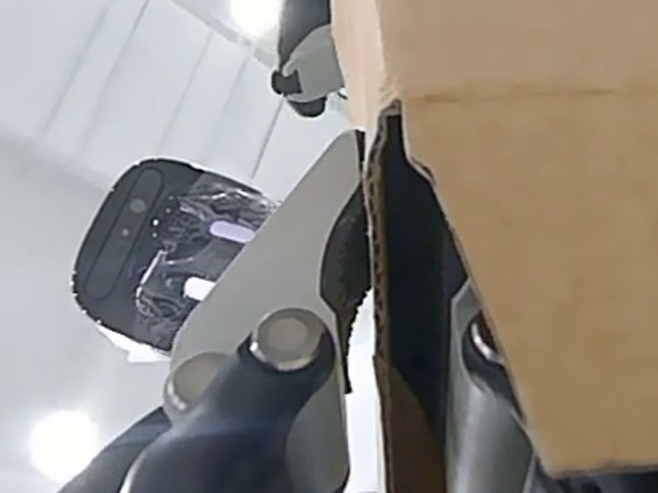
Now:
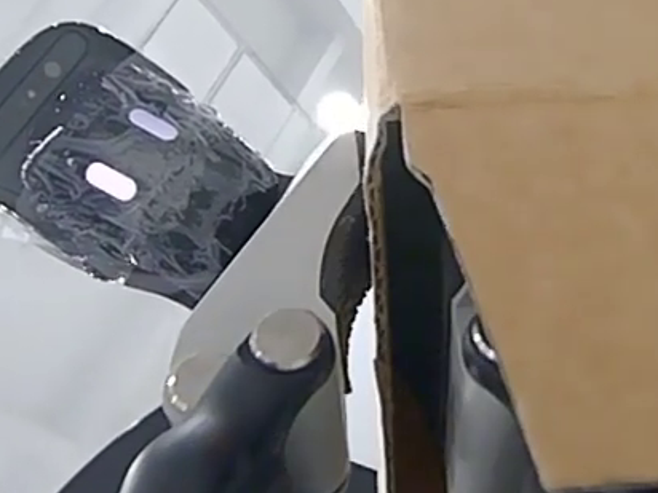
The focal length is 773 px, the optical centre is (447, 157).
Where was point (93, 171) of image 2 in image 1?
[190, 286]
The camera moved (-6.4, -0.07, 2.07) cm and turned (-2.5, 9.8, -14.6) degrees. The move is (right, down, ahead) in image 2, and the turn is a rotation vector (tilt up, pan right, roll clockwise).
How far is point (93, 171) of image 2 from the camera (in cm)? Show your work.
Same point in image 1: (190, 286)
Lens distortion: small
With the camera's turn undone = (190, 286) rotated by (2.5, -9.8, 14.6) degrees = (13, 169)
Shift in x = 13 − 93 = -80 px
Pixels from centre = 13 − 447 = -434 px
Depth = (focal length × move right − pixels from centre × move ahead) / shift = (773 × (-6.4) − (-434) × 2.07) / (-80) = (-4947.2 − (-898.38)) / (-80) = -4048.82 / (-80) = 50.6 cm
